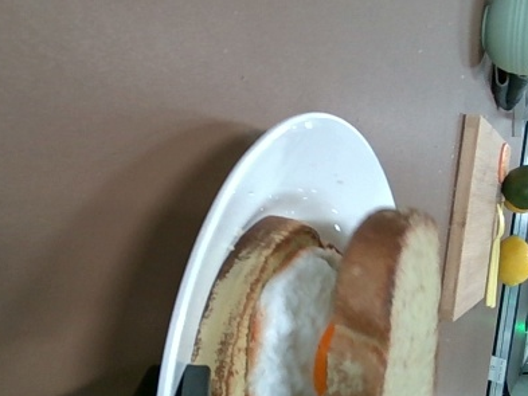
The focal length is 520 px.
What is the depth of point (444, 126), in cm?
51.2
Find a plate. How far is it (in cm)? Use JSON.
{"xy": [313, 172], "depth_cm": 21.6}
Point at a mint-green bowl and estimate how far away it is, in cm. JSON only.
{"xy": [516, 12], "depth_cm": 58.9}
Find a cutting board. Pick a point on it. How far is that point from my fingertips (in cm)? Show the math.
Where the fingertips would meet: at (173, 395), depth ~ 16.4 cm
Cutting board: at (480, 153), depth ~ 61.3 cm
Forward = object depth - fingertip depth = 61.3 - 16.4 = 44.9 cm
Right of the fingertips ~ 33.5 cm
Down from the fingertips ~ -11.6 cm
Distance = sqrt(forward**2 + right**2 + down**2) = sqrt(44.9**2 + 33.5**2 + (-11.6)**2) = 57.2 cm
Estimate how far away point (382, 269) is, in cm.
16.9
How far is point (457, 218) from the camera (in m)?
0.596
